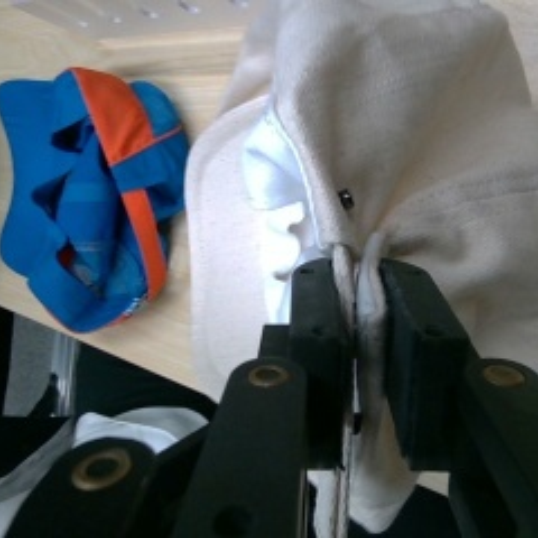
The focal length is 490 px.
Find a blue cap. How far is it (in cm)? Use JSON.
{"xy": [93, 184], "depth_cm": 34.3}
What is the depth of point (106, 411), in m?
0.490
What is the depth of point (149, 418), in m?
0.456
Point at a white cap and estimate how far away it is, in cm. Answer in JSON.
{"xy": [422, 146], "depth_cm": 12.3}
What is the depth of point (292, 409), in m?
0.064
